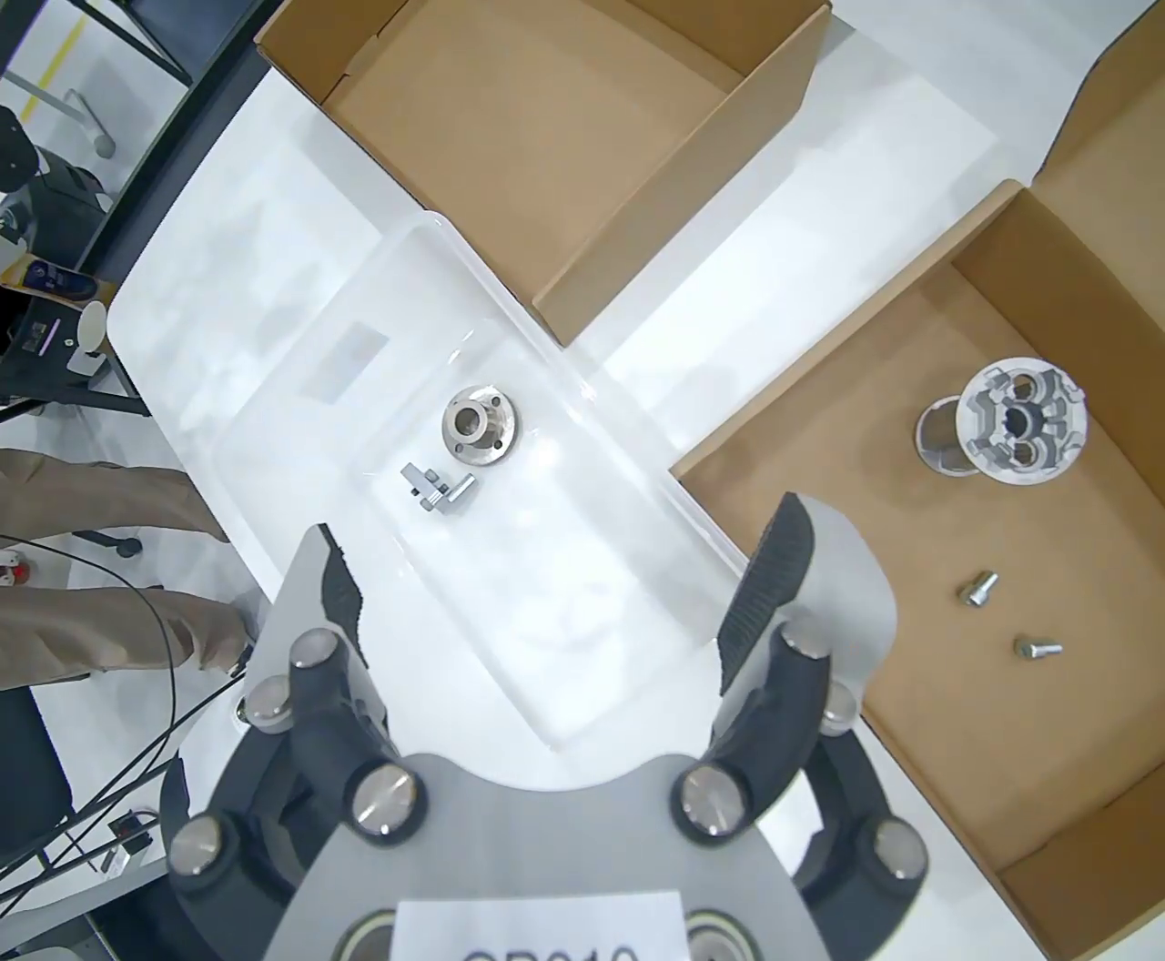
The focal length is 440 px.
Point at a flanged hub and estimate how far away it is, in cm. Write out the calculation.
Pixel: (479, 426)
Edge pixels: (452, 454), (507, 399)
Span in the image = √((507 - 452)² + (454 - 399)²) = 78 px
True span ≈ 5.6 cm
Distance from the camera = focal length · true span / span in the image = 440 · 5.6 / 78 = 31.6 cm
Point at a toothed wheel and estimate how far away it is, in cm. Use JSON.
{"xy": [1026, 422], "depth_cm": 18.2}
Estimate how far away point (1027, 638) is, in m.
0.23
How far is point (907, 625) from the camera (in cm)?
24.1
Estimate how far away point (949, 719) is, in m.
0.23
